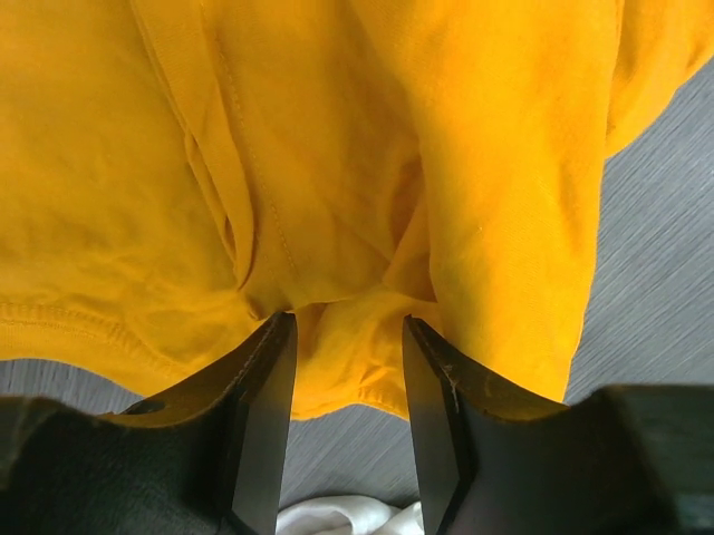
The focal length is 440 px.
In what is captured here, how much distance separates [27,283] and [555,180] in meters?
0.16

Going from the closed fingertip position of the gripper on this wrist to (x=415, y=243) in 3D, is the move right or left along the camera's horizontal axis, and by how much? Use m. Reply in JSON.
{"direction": "right", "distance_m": 0.021}

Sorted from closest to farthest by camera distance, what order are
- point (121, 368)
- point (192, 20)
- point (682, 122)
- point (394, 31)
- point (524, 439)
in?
point (524, 439) → point (394, 31) → point (192, 20) → point (682, 122) → point (121, 368)

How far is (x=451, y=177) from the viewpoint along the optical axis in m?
0.09

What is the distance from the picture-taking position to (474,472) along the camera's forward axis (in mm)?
64

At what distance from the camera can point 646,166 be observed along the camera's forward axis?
5.69 inches

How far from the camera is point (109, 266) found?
0.479 feet

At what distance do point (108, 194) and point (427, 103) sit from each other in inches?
4.02

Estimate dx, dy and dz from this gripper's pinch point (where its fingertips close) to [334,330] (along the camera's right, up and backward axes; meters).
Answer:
(-0.005, -0.003, -0.008)

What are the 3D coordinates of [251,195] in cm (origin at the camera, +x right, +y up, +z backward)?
(-3.2, 2.2, -13.1)

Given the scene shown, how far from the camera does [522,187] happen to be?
9.4 cm

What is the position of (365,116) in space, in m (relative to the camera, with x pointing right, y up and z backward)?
(0.002, 0.042, -0.119)

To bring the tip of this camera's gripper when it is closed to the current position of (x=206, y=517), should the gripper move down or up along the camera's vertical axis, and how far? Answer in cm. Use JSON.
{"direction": "down", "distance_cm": 2.0}

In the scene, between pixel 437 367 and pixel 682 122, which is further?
pixel 682 122

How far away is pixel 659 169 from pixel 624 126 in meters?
0.04

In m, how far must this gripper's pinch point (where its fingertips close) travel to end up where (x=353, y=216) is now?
0.04

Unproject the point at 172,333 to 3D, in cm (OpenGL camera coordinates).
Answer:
(-7.0, -2.4, -16.5)

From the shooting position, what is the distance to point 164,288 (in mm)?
152

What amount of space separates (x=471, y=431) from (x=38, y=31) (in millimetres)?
131

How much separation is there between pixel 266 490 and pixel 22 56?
0.12m

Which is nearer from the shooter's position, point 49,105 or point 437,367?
point 437,367

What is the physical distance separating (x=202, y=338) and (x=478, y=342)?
0.10 meters

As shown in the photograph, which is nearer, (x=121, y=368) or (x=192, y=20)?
(x=192, y=20)

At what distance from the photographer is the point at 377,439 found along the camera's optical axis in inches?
9.00

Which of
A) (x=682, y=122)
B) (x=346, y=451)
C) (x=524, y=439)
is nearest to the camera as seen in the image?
(x=524, y=439)

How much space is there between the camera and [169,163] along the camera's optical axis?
129 millimetres

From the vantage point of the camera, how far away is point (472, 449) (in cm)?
6.4
